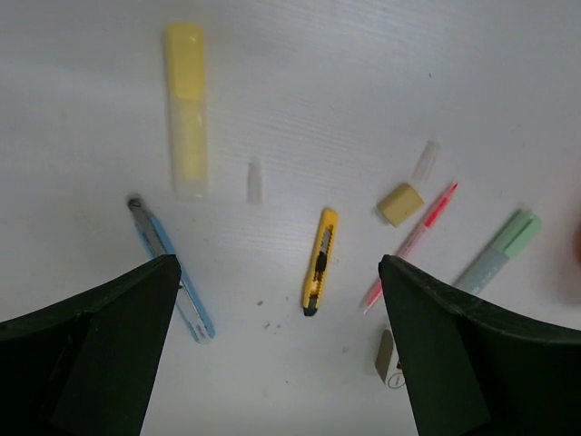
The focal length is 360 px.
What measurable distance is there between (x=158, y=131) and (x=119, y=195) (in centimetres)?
5.7

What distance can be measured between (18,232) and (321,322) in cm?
26.0

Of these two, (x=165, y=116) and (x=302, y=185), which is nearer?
(x=165, y=116)

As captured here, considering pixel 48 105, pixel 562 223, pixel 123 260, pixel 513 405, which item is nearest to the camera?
pixel 513 405

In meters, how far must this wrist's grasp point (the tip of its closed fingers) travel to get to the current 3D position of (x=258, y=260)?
0.16

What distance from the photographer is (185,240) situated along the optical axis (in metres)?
0.28

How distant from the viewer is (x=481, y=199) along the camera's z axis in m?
0.32

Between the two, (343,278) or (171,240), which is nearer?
(171,240)

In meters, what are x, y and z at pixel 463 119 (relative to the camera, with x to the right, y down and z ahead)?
(0.139, -0.084, 0.287)

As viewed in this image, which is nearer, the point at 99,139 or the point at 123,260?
the point at 99,139

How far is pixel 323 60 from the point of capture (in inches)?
9.86

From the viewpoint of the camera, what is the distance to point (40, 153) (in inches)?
9.49

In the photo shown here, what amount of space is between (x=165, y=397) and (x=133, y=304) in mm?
290

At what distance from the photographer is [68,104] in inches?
9.17

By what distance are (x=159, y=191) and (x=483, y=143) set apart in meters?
0.27

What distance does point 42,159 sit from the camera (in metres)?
0.24

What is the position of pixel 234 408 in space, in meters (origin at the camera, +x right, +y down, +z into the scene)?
(-0.061, 0.192, 0.367)

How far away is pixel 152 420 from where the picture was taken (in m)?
0.35

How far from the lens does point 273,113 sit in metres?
0.26

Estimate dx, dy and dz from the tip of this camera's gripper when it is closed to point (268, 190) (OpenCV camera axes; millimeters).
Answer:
(-14, -42, 132)

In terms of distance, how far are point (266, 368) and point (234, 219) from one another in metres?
0.16

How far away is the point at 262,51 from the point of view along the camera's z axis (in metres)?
0.24

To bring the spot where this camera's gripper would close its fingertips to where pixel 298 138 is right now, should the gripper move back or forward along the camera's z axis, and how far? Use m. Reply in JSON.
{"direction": "forward", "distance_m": 0.120}

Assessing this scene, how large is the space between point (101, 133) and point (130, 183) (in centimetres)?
3.9

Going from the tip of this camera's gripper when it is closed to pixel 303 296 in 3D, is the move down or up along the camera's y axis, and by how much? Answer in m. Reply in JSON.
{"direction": "down", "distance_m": 0.051}

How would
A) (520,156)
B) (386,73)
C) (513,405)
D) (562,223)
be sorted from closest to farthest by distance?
(513,405) → (386,73) → (520,156) → (562,223)

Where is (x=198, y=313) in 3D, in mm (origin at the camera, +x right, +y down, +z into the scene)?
(-82, 78, 306)
